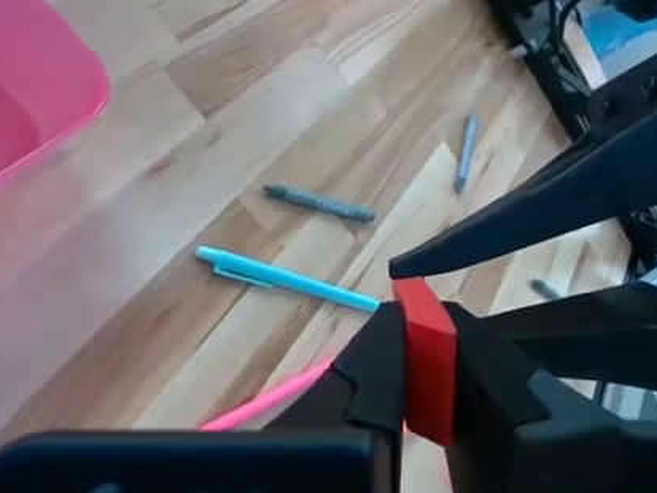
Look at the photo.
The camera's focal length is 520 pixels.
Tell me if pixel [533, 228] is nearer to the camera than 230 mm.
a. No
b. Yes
b.
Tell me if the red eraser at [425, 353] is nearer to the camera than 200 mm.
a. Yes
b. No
a.
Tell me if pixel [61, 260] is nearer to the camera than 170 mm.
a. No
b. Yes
a.
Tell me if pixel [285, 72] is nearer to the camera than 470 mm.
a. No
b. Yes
b.
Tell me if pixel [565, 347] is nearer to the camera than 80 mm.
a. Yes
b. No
b.
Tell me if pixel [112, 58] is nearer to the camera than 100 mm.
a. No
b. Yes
a.
